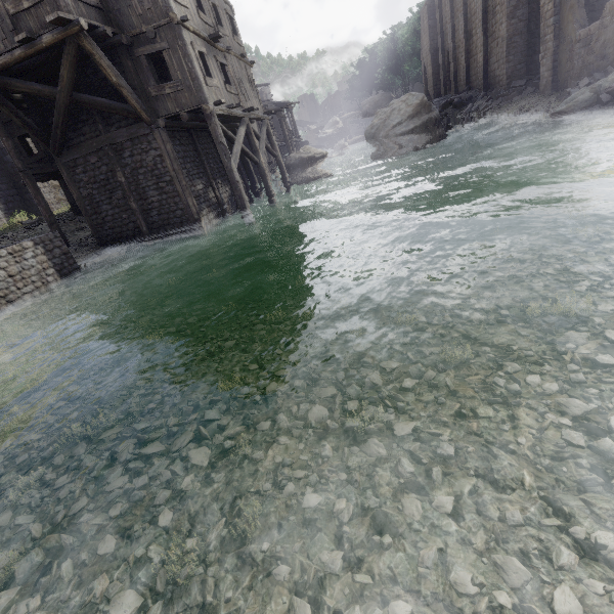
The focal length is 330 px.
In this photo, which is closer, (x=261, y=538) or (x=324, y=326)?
(x=261, y=538)

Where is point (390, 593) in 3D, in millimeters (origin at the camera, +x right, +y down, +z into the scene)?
(550, 1879, 2139)

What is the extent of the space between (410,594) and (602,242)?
6.09m

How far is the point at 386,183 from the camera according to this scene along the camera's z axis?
15.3 metres

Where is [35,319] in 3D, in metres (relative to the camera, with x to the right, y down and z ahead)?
(-7.24, 0.34, 8.85)

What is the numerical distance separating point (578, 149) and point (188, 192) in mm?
14371

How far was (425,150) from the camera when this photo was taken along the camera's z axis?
67.2 feet

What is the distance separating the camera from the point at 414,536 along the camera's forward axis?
239 cm

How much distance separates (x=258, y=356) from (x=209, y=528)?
8.21ft

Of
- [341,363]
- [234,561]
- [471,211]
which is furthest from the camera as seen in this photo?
[471,211]

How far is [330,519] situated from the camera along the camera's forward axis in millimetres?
2653

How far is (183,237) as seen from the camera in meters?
14.7

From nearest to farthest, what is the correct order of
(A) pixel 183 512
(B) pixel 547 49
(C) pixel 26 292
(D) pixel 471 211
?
1. (A) pixel 183 512
2. (D) pixel 471 211
3. (C) pixel 26 292
4. (B) pixel 547 49

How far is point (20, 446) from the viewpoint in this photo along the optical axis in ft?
14.5

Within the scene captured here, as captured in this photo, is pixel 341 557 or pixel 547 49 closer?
pixel 341 557

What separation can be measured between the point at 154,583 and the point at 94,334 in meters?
6.04

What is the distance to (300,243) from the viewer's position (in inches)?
398

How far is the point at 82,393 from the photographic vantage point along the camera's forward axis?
5.27m

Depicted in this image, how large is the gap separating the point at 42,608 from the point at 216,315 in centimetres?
474

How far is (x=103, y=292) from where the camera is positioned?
9860 mm

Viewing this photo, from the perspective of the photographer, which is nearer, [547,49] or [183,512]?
[183,512]

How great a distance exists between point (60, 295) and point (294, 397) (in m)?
9.92

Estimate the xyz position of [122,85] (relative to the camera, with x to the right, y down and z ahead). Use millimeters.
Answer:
(-6604, -7940, 11857)
